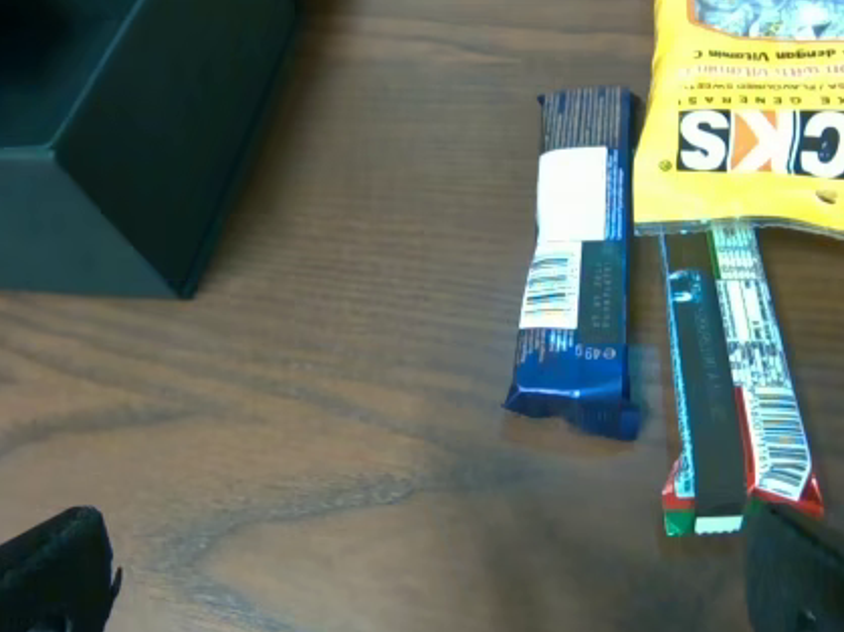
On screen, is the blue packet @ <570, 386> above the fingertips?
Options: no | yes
yes
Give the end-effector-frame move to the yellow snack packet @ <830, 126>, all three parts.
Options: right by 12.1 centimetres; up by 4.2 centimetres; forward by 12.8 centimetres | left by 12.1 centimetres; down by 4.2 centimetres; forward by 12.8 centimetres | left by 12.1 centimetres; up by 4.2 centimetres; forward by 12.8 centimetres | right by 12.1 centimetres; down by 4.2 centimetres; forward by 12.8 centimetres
right by 12.1 centimetres; up by 4.2 centimetres; forward by 12.8 centimetres
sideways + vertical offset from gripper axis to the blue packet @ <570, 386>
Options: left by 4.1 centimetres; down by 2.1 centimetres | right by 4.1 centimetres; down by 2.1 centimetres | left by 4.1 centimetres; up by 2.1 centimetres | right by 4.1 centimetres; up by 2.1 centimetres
right by 4.1 centimetres; down by 2.1 centimetres
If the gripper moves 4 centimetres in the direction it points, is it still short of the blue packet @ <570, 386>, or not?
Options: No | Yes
Yes
